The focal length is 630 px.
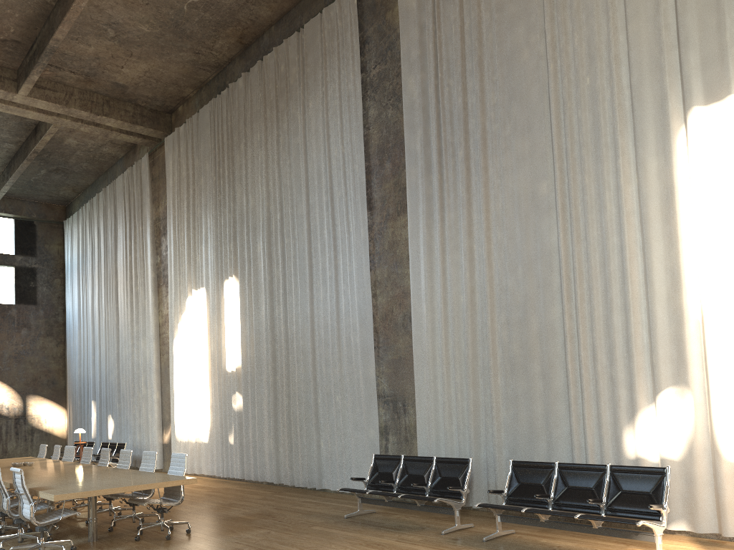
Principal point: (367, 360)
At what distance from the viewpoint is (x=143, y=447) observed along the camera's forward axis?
17.2 m

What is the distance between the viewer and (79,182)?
21.0 m

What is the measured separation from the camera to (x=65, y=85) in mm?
14808

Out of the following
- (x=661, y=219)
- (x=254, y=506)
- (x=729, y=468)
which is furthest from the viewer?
(x=254, y=506)

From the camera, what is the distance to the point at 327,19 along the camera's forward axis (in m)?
11.2

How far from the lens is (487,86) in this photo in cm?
854

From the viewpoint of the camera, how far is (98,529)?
865cm

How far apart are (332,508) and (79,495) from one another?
3.87 metres

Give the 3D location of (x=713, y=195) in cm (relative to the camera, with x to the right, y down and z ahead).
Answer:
(351, -166, 638)

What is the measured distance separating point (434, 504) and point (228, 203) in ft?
26.9

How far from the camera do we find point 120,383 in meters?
18.7

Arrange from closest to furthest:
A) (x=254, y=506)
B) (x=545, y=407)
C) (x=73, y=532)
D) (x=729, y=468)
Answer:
(x=729, y=468)
(x=545, y=407)
(x=73, y=532)
(x=254, y=506)

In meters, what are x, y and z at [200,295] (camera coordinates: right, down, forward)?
(-3.93, -1.53, 14.84)

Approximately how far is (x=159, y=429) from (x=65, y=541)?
9609mm

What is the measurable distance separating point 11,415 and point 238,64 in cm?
1505

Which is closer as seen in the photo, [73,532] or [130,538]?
[130,538]

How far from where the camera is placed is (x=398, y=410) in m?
9.99

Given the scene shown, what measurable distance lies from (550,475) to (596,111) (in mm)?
4226

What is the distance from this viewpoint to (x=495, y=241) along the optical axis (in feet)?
27.6

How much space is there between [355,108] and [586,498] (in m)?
7.44

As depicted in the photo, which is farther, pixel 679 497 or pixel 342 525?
pixel 342 525

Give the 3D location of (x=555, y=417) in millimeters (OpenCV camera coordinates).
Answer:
(2297, 706, 7688)

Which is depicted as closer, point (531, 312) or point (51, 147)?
point (531, 312)
